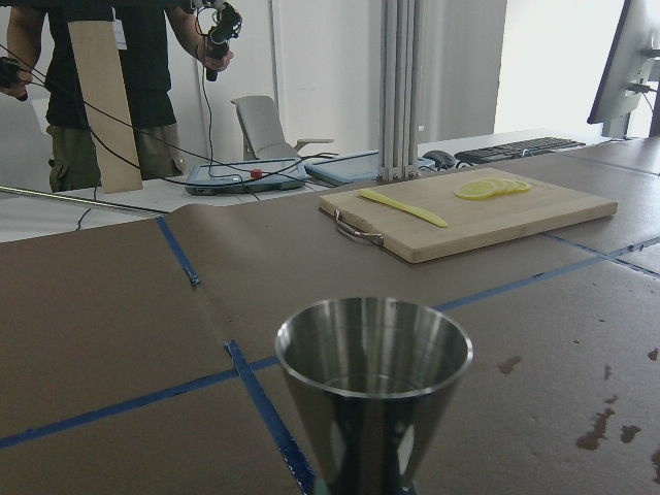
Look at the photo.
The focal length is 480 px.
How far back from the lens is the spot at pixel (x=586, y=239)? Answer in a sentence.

The range from the camera to the spot at pixel (x=586, y=239) is 55.5 cm.

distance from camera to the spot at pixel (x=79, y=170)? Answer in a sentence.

The spot at pixel (x=79, y=170) appears at a camera distance of 145.9 cm.

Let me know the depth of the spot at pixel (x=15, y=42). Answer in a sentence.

Judging by eye, the spot at pixel (x=15, y=42) is 138.6 cm from the camera.

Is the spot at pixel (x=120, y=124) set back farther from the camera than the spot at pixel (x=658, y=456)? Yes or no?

yes

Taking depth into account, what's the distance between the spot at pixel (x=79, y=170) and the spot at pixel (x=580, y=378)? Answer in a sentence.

The spot at pixel (x=79, y=170) and the spot at pixel (x=580, y=378) sit about 150.4 cm from each other.

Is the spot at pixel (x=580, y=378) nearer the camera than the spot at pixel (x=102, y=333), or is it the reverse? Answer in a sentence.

Of the spot at pixel (x=580, y=378) and the spot at pixel (x=102, y=333), the one in front from the camera's view is the spot at pixel (x=580, y=378).

